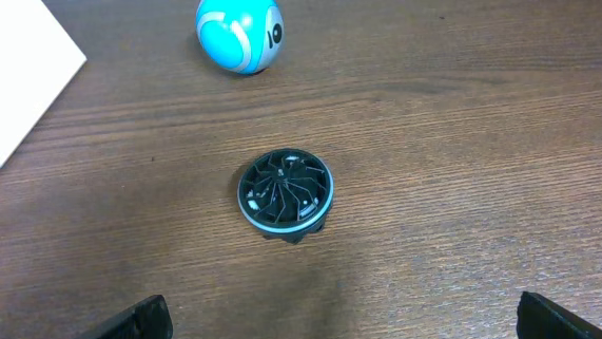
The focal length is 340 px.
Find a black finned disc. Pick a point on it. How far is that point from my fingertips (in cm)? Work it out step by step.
Where the fingertips would meet: at (333, 314), depth ~ 9.5 cm
Black finned disc: at (285, 195), depth ~ 18.4 cm
Ahead = object depth - fingertip depth = 18.4 - 9.5 = 8.9 cm
Right of the fingertips ~ -2.6 cm
Down from the fingertips ~ -3.1 cm
Straight-line distance = sqrt(ahead**2 + right**2 + down**2) = sqrt(8.9**2 + (-2.6)**2 + (-3.1)**2) = 9.8 cm
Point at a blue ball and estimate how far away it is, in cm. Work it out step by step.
Location: (239, 24)
Opposite edges: (198, 36), (284, 36)
Size in pixels = 284 - 198 = 86 px
Physical size ~ 5.8 cm
Depth = focal length * physical size / size in pixels = 340 * 5.8 / 86 = 22.9 cm
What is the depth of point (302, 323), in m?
0.174
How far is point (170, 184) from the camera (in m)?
0.217
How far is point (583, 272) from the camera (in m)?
0.183
